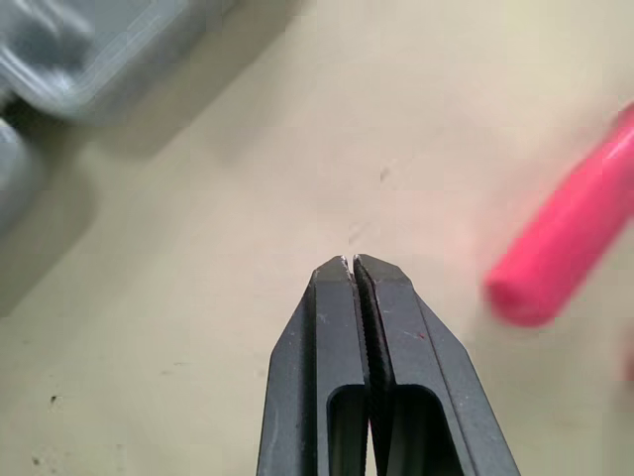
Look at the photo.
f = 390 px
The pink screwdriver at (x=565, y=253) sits 4 inches from the camera.
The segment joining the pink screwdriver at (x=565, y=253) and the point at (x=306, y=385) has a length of 4 inches.
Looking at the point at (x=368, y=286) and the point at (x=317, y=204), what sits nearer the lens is the point at (x=368, y=286).
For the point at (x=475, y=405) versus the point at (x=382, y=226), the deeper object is the point at (x=382, y=226).
